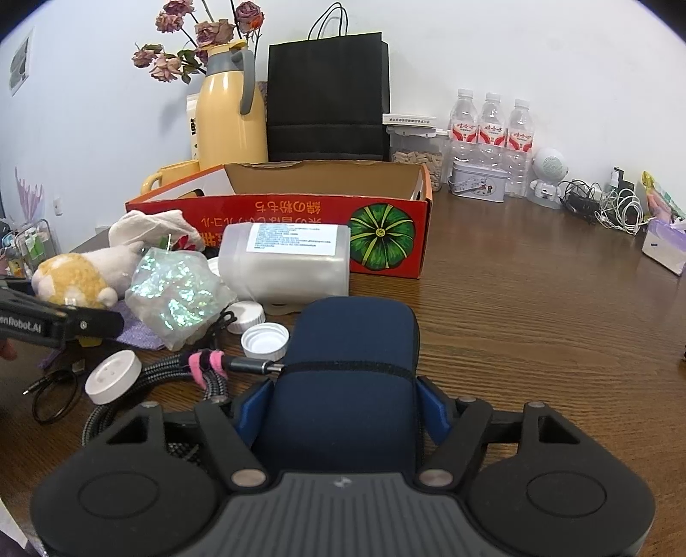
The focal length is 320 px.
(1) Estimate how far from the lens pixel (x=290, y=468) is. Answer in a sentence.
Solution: The camera depth at pixel (x=290, y=468) is 3.9 inches.
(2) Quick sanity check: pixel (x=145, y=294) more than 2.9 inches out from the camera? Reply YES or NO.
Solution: YES
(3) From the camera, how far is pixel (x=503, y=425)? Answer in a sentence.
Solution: The z-distance from the camera to pixel (x=503, y=425) is 3.3 inches.
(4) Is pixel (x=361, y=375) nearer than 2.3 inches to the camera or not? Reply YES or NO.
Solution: NO
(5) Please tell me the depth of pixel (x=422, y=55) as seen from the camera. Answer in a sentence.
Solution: Along the camera's viewing axis, pixel (x=422, y=55) is 20.2 inches out.
